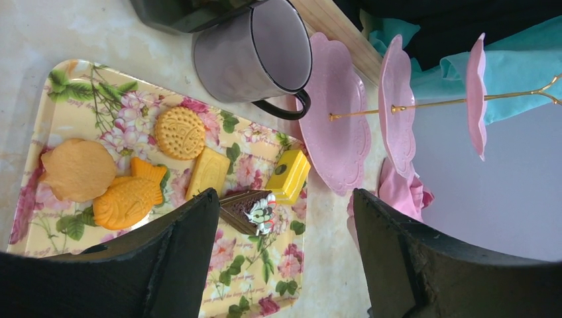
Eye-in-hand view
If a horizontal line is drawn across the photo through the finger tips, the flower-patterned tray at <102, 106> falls above it.
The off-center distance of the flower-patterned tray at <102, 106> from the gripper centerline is 139 millimeters left.
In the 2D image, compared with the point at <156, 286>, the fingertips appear higher.
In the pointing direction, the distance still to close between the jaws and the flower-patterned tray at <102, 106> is 87 millimeters.
